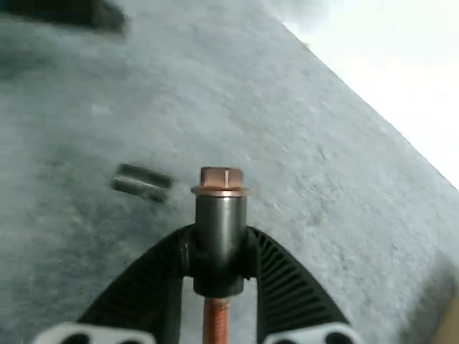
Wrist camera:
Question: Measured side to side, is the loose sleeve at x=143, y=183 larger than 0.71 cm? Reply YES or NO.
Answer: YES

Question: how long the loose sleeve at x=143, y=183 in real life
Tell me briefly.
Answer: Probably 3.3 cm.

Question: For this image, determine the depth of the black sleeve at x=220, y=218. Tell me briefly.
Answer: Roughly 11.4 cm.

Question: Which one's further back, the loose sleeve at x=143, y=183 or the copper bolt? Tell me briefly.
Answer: Looks like the loose sleeve.

